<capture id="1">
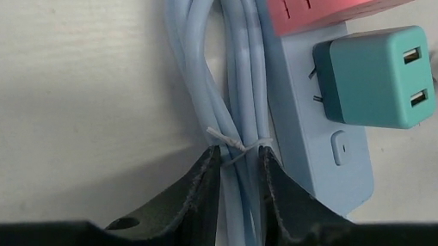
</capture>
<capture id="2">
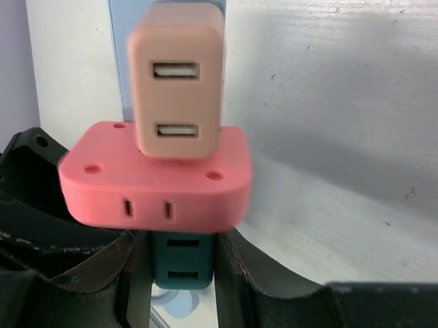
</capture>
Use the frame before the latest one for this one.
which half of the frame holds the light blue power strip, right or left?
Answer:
right
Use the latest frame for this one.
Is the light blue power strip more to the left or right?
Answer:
left
